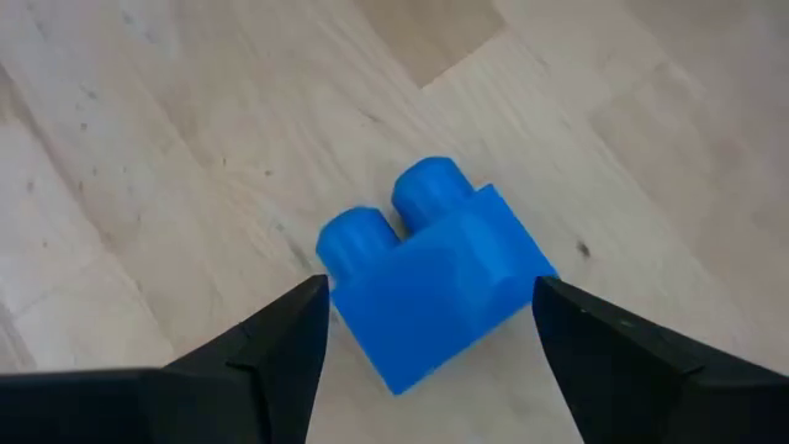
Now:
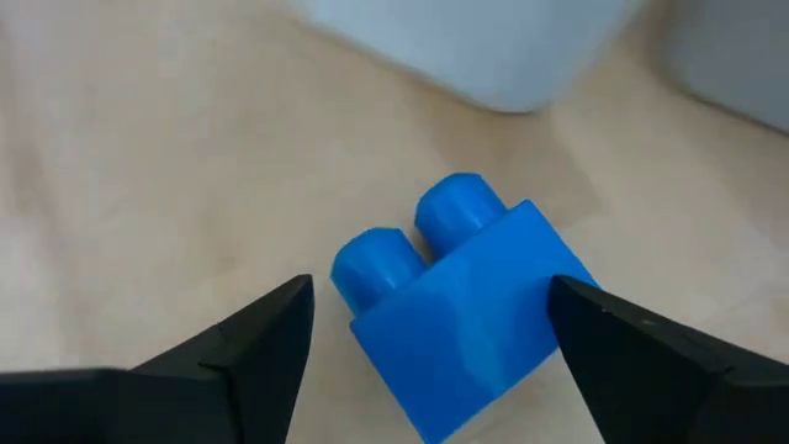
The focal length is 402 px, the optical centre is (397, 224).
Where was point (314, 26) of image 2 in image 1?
out of view
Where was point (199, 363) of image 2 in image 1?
on the gripper
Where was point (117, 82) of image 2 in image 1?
[128, 44]
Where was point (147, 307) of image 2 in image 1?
[181, 204]
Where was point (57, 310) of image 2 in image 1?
[117, 215]
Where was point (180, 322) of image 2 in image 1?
[206, 210]
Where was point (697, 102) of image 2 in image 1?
out of view
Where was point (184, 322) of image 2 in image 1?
[209, 210]
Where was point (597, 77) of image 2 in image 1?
out of view
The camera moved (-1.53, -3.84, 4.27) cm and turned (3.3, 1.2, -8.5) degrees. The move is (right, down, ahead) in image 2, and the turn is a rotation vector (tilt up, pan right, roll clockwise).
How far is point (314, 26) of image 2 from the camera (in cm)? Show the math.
Same point in image 1: out of view, so can't triangulate
Depth by eye ~ 14.3 cm
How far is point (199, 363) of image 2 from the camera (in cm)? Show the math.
Same point in image 1: it moves with the camera, so can't triangulate
Depth by eye ~ 6.1 cm
